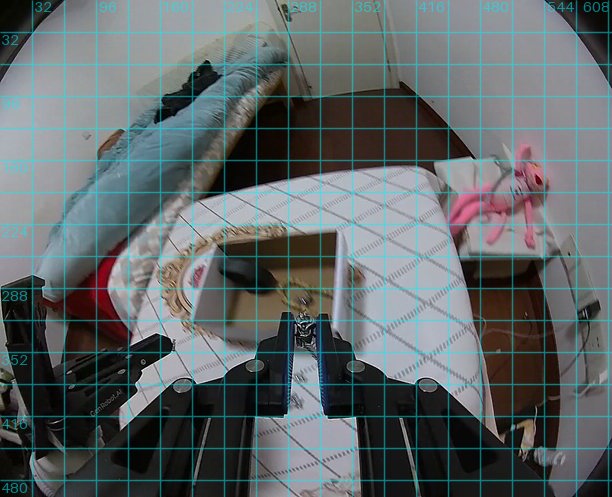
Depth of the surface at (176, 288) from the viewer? 396 millimeters.
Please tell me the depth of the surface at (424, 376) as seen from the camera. 218 millimeters.
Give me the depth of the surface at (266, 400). 62 millimeters.
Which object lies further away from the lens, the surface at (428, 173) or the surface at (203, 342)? The surface at (428, 173).
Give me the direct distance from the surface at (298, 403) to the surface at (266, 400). 219 millimeters.
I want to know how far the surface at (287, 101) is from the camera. 1803 millimeters.
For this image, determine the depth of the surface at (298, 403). 241 millimeters.
